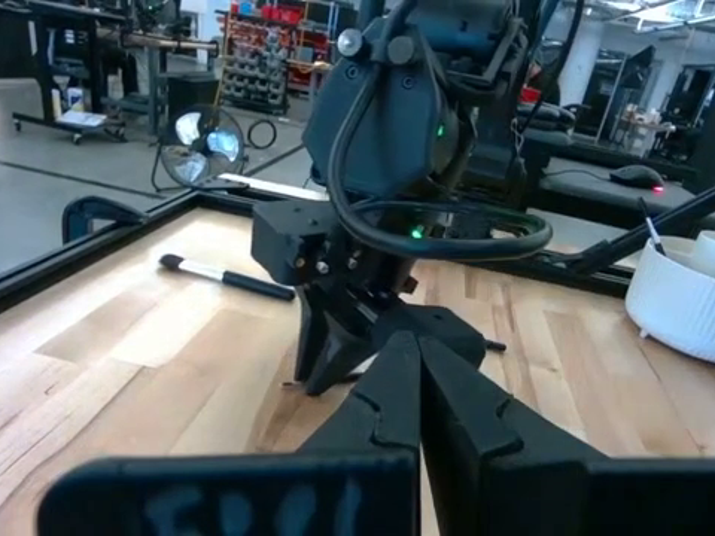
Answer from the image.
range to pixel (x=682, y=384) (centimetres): 42
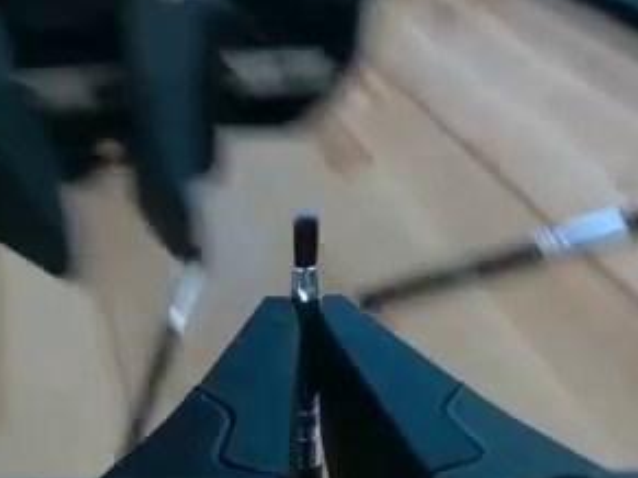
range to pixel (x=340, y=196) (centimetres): 39
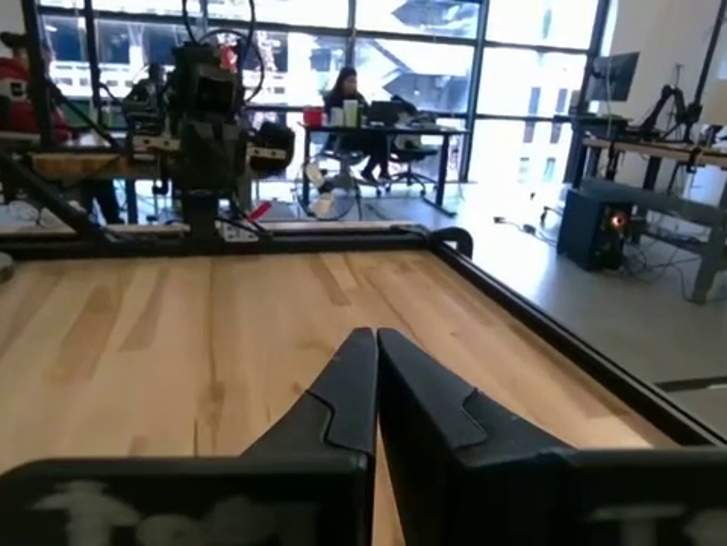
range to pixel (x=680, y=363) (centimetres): 227
